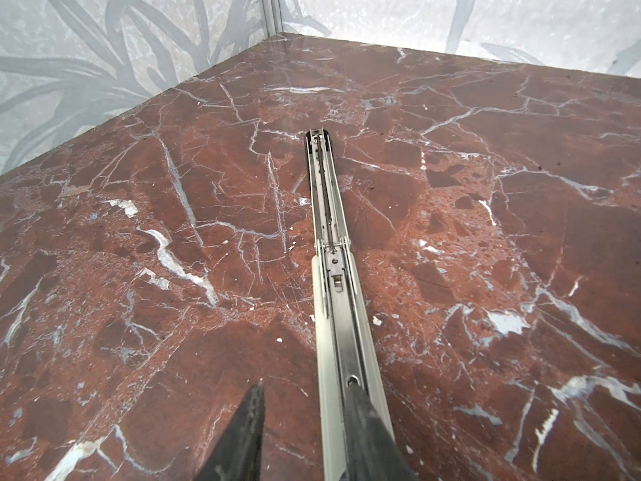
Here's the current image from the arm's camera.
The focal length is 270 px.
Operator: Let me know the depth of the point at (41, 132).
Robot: Around 38.8 cm.
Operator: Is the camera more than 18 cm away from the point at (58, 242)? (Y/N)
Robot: Y
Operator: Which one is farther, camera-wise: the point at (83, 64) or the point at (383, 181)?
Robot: The farther one is the point at (83, 64).
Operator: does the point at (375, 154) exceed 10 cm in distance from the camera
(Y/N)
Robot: Y
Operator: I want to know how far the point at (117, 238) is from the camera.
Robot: The depth is 24.3 cm.
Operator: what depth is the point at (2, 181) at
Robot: 31.9 cm or so.
